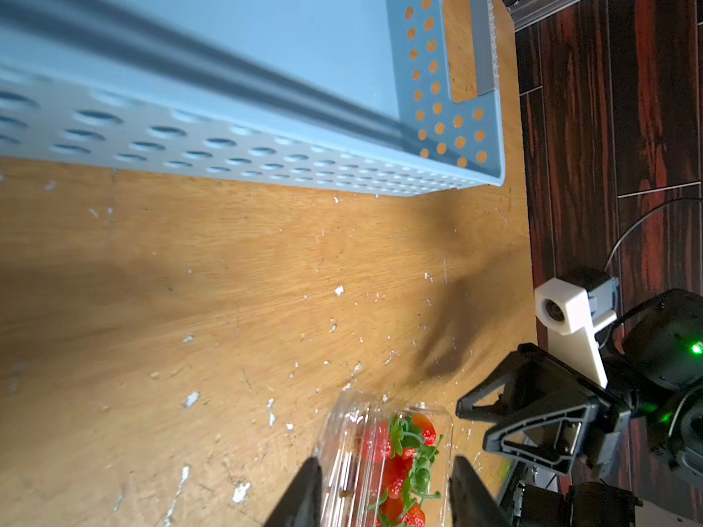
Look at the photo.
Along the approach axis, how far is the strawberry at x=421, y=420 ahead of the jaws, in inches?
5.2 in

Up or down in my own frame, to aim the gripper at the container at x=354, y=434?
Down

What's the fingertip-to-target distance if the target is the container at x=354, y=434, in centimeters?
14.7 cm

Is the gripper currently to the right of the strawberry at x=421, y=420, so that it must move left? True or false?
False

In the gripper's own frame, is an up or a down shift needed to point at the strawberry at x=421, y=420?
Down

